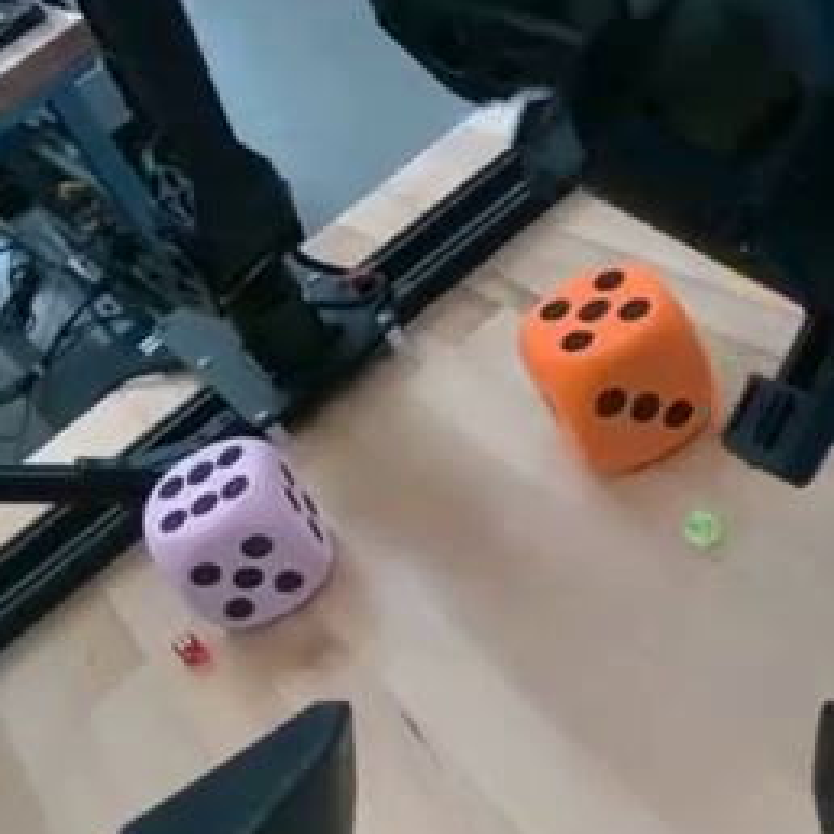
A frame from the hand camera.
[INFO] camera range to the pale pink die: 22 in.
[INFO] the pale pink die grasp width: 3 in.
